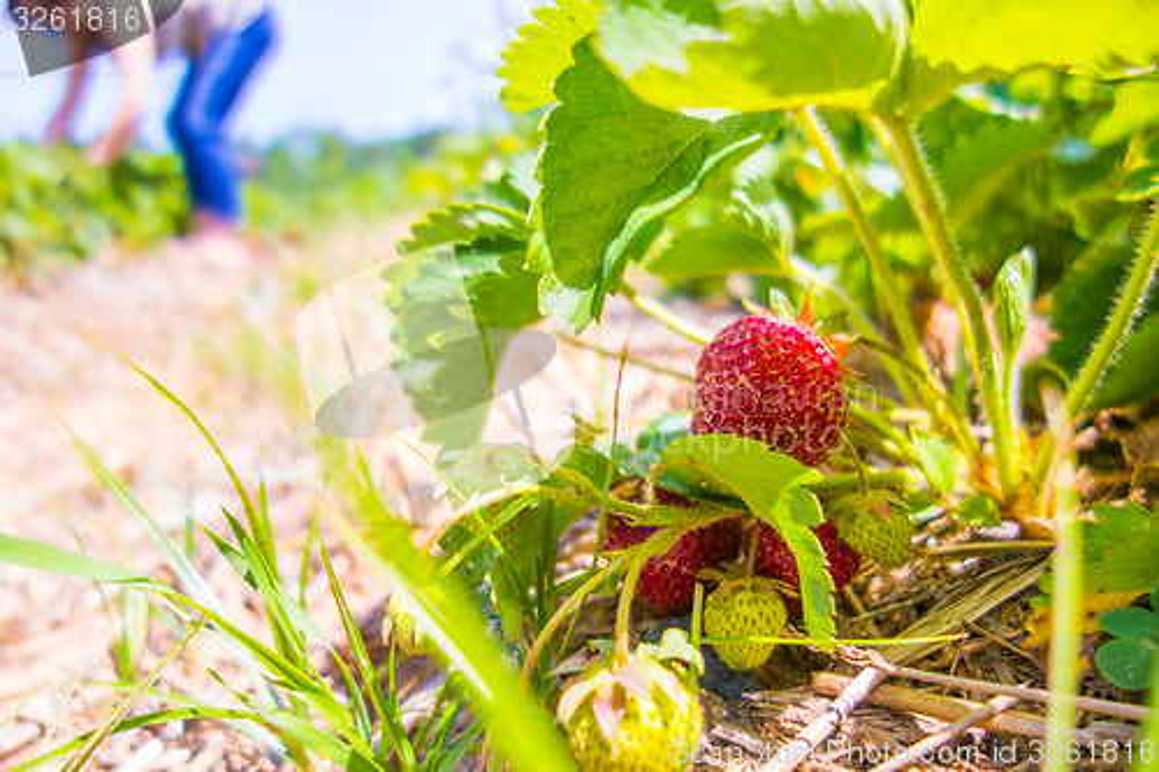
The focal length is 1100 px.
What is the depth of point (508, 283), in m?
0.279
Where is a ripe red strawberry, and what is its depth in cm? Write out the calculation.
Location: (773, 388)
Edge pixels: (701, 355), (844, 423)
Apparent span = sqrt((844 - 701)**2 + (423 - 355)**2) = 158 px
Real span ~ 3.4 cm
Distance = focal length * real span / apparent span = 1100 * 3.4 / 158 = 23.7 cm
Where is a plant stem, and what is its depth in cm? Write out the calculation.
Location: (956, 288)
Edge pixels: (900, 121), (1016, 488)
Apparent span = sqrt((1016 - 900)**2 + (488 - 121)**2) = 385 px
Real span ~ 8.5 cm
Distance = focal length * real span / apparent span = 1100 * 8.5 / 385 = 24.3 cm
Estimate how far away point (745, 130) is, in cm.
23.2
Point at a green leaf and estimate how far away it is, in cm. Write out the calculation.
Location: (617, 179)
Edge pixels: (552, 290), (661, 112)
Apparent span = sqrt((661 - 552)**2 + (290 - 112)**2) = 209 px
Real span ~ 4.3 cm
Distance = focal length * real span / apparent span = 1100 * 4.3 / 209 = 22.6 cm
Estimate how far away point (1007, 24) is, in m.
0.188
